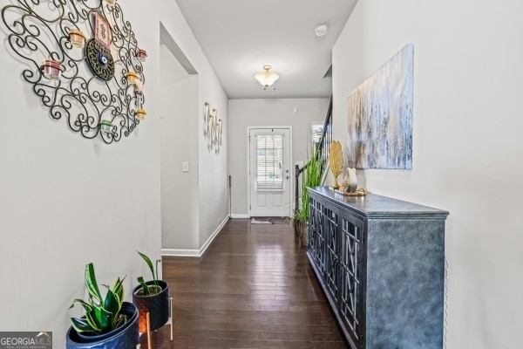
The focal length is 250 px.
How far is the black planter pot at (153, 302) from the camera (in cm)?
150.7
